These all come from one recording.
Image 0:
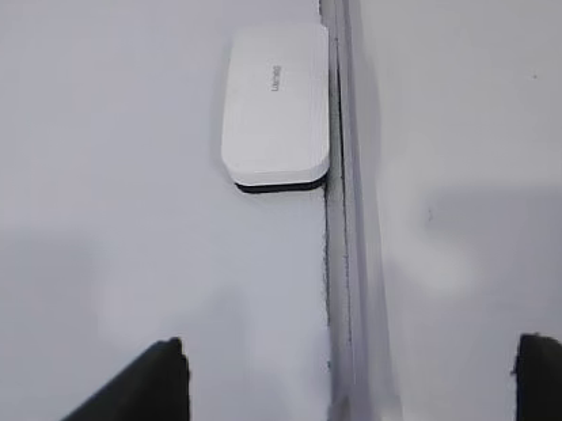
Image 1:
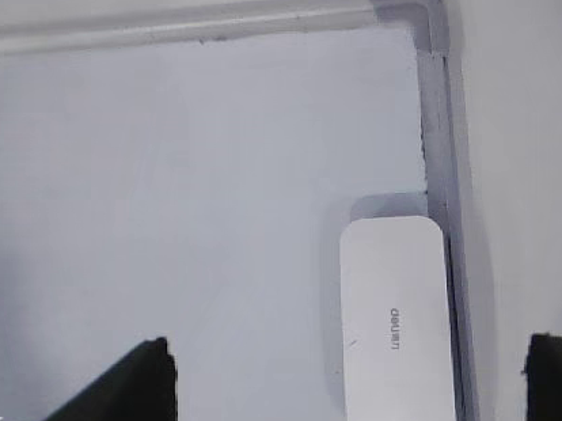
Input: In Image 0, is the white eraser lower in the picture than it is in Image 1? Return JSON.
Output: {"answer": "no"}
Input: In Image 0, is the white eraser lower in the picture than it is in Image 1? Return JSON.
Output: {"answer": "no"}
